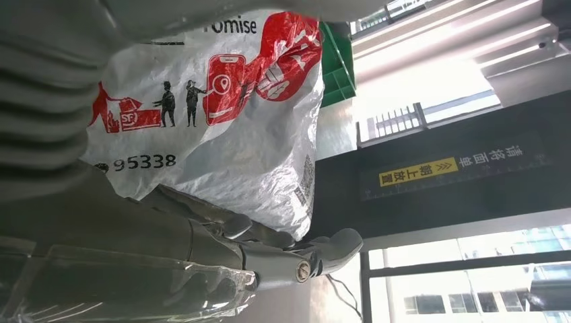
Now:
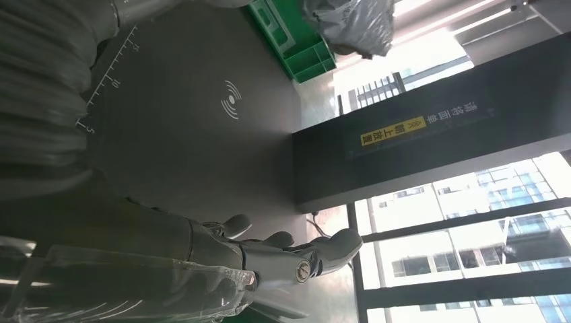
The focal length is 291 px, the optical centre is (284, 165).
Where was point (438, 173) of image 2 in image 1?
[471, 227]
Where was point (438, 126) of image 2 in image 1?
[473, 171]
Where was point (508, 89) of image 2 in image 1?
[561, 133]
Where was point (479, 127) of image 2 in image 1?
[525, 177]
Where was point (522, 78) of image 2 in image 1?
out of view
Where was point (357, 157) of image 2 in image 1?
[374, 198]
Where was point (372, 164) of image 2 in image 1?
[391, 208]
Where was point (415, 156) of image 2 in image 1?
[444, 204]
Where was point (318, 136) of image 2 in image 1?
[332, 169]
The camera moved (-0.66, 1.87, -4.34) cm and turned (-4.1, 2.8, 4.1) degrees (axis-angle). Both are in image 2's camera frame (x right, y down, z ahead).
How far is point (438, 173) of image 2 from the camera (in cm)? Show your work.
Match in image 1: (471, 227)
Lens distortion: small
Corrected for the turn = (471, 227) rotated by (4.1, -2.8, -4.1) degrees = (453, 192)
Parallax in y = 192 − 173 = 19 px
Pixels from centre = 192 − 165 = 27 px
Depth = (focal length × move down − pixels from centre × move ahead) / parallax = (291 × 1.87 − 27 × (-4.34)) / 19 = (544.17 − (-117.18)) / 19 = 661.35 / 19 = 34.8 cm
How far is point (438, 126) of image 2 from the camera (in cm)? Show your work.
Match in image 1: (473, 171)
Lens distortion: small
Corrected for the turn = (473, 171) rotated by (4.1, -2.8, -4.1) degrees = (453, 138)
Parallax in x = 453 − 438 = 15 px
Pixels from centre = 453 − 284 = 169 px
Depth = (focal length × move right − pixels from centre × move ahead) / parallax = (291 × (-0.66) − 169 × (-4.34)) / 15 = (-192.06 − (-733.46)) / 15 = 541.4 / 15 = 36.1 cm
